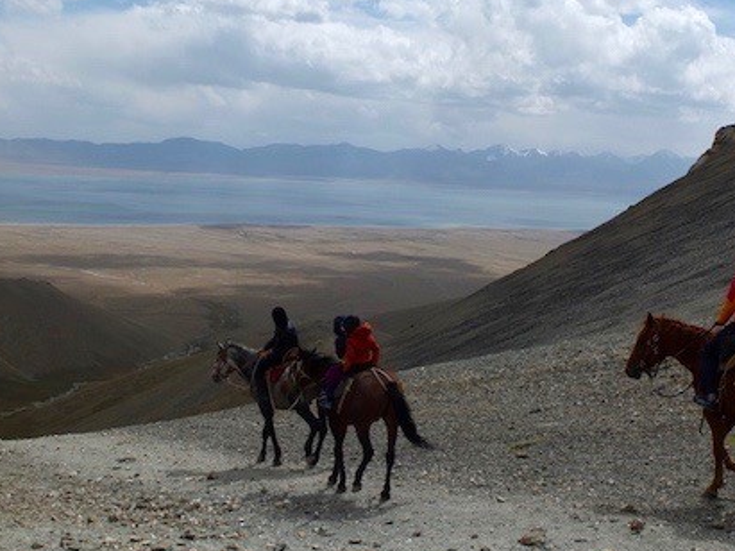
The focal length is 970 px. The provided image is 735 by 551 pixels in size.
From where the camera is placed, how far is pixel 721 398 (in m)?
11.7

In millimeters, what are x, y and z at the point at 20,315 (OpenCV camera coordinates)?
(-28355, 3301, 77919)

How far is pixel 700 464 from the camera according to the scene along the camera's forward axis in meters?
13.5

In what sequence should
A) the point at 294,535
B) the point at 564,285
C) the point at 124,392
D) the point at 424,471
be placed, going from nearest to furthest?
the point at 294,535 < the point at 424,471 < the point at 564,285 < the point at 124,392

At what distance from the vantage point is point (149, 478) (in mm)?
15059

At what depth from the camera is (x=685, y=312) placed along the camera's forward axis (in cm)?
2527

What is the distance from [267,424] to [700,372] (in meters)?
7.50

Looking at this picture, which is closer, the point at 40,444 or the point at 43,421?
the point at 40,444

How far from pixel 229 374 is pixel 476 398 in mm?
5603

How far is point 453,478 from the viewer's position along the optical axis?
1419 centimetres

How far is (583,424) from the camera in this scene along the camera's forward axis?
16676 mm

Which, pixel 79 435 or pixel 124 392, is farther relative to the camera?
pixel 124 392

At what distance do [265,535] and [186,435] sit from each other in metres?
10.4

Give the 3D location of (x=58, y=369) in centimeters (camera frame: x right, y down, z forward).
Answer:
(-2339, 711, 7208)

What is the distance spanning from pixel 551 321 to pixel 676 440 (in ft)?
64.9

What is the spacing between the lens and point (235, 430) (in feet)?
68.4

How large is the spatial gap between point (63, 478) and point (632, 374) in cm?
891

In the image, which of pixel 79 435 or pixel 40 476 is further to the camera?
pixel 79 435

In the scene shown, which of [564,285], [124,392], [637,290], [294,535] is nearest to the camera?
[294,535]

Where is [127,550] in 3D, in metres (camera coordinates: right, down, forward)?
(-2.49, 2.86, 9.91)

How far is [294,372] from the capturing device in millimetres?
16103

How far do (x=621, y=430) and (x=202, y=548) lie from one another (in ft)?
27.1

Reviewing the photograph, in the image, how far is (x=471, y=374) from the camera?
2323 centimetres
